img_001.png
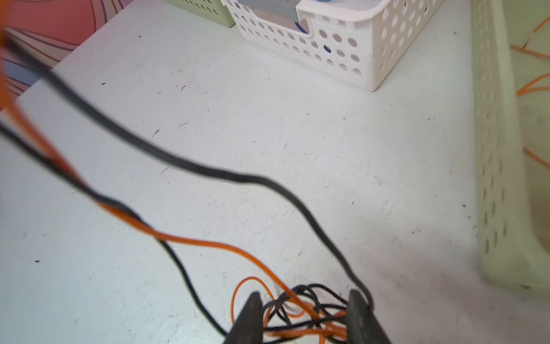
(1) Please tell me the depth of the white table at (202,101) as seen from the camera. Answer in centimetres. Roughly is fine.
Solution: ~31 centimetres
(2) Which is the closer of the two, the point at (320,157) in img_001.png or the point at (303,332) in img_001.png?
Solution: the point at (303,332) in img_001.png
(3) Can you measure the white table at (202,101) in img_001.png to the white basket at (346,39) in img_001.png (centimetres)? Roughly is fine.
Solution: ~18 centimetres
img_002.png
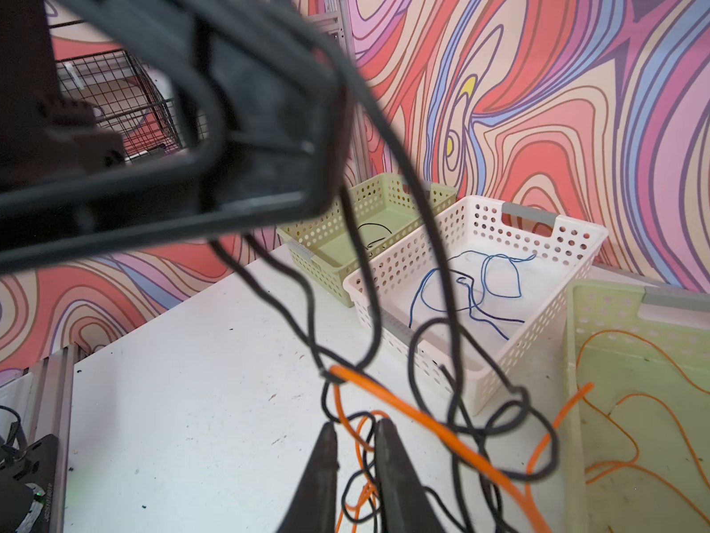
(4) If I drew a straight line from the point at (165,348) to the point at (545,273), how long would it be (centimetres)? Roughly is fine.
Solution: ~62 centimetres
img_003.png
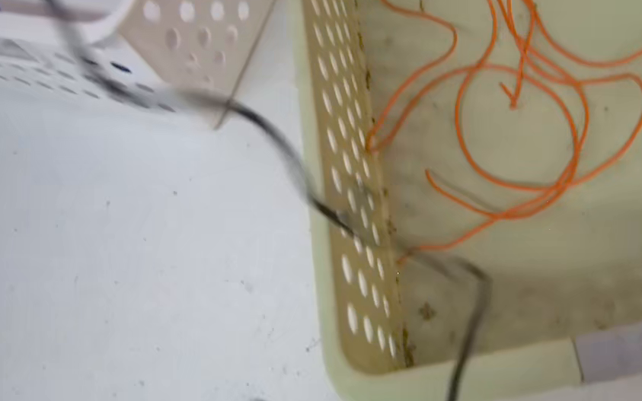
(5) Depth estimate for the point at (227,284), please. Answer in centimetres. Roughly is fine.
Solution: ~25 centimetres
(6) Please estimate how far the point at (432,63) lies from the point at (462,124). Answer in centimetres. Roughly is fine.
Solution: ~4 centimetres
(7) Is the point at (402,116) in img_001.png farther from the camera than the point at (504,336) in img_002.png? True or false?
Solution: false
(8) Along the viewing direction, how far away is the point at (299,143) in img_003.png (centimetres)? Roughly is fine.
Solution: ~27 centimetres
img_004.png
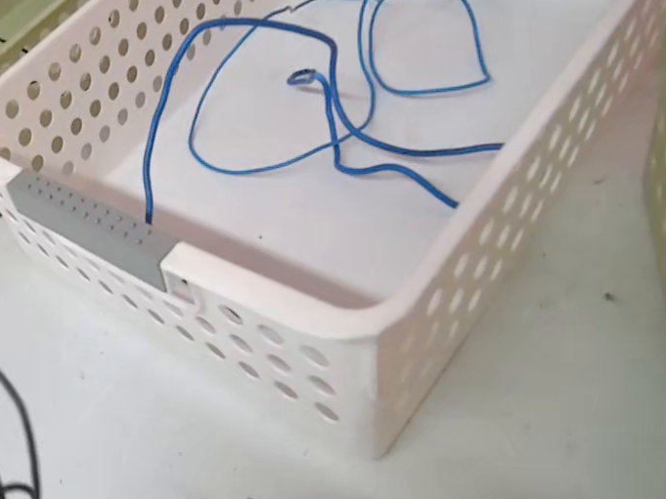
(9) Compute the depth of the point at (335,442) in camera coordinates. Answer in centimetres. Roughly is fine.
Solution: ~24 centimetres
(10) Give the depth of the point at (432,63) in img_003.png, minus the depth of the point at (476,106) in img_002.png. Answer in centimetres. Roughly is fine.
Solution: -28 centimetres
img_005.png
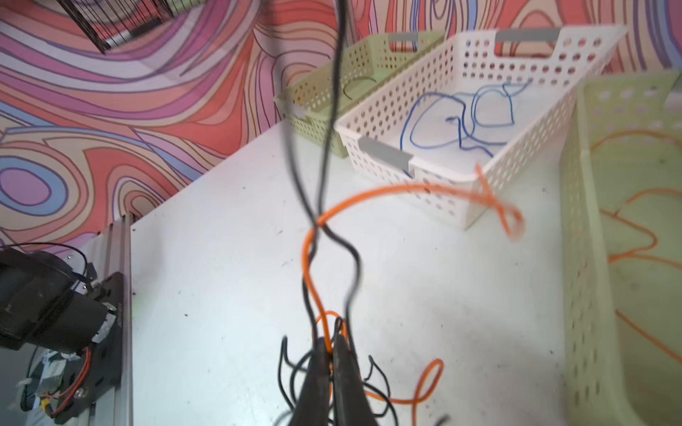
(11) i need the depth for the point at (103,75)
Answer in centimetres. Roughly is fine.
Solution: ~46 centimetres
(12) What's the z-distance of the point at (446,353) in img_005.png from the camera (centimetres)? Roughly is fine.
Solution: ~20 centimetres
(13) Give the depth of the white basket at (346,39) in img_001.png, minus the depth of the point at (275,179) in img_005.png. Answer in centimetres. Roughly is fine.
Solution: -26 centimetres
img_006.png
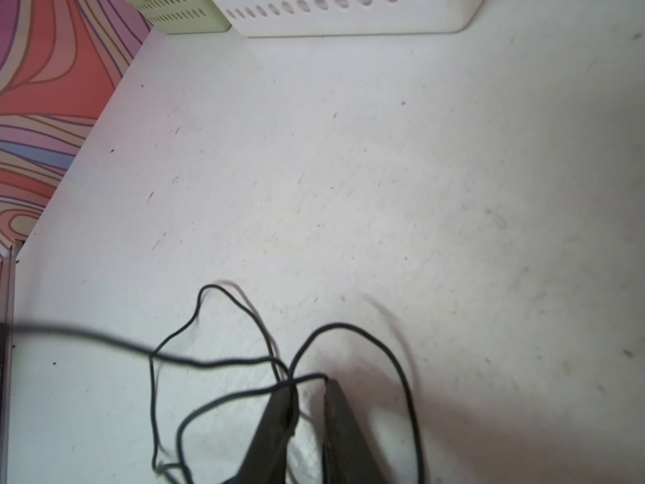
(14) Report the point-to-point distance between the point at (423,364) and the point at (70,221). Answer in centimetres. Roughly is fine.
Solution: ~42 centimetres
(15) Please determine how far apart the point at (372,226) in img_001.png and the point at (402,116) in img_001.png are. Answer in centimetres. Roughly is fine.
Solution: ~9 centimetres
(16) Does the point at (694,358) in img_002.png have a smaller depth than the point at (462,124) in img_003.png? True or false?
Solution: false
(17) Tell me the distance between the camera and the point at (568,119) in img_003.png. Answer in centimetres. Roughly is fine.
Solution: ~23 centimetres
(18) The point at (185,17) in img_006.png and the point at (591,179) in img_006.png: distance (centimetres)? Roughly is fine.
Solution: ~36 centimetres
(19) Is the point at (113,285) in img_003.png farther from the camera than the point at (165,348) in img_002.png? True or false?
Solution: false
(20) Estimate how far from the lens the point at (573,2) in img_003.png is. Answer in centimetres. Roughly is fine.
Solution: ~25 centimetres
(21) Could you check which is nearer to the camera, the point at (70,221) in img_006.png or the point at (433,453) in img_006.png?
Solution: the point at (433,453) in img_006.png
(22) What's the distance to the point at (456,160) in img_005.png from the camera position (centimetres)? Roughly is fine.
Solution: ~33 centimetres
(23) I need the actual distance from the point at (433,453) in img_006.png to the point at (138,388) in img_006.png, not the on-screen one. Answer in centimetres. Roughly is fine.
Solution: ~16 centimetres
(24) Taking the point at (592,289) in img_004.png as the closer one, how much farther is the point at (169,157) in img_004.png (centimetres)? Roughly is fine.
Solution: ~7 centimetres
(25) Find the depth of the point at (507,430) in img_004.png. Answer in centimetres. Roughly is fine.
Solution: ~25 centimetres
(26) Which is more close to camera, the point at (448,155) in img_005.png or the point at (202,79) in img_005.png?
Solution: the point at (448,155) in img_005.png
